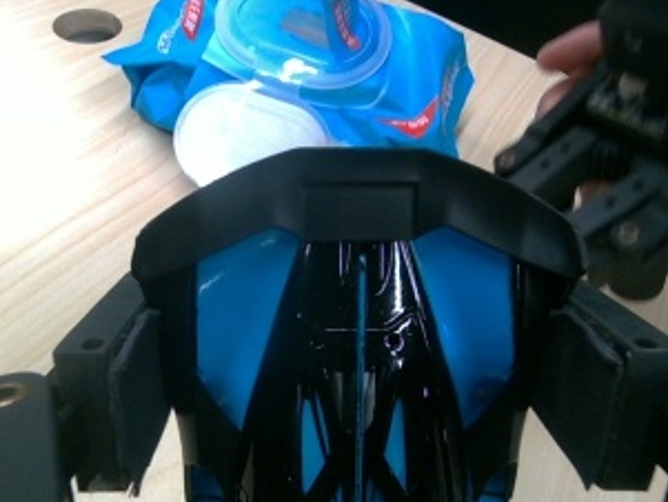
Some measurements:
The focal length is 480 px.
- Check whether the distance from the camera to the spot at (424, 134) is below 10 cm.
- no
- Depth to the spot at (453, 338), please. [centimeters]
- I'd say 8.0 cm.
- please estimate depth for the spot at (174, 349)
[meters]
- About 0.082 m.
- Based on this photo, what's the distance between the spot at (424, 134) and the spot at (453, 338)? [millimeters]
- Roughly 199 mm in a straight line.
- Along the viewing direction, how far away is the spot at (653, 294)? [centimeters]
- The camera is 23.5 cm from the spot at (653, 294).
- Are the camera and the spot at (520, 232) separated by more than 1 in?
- yes
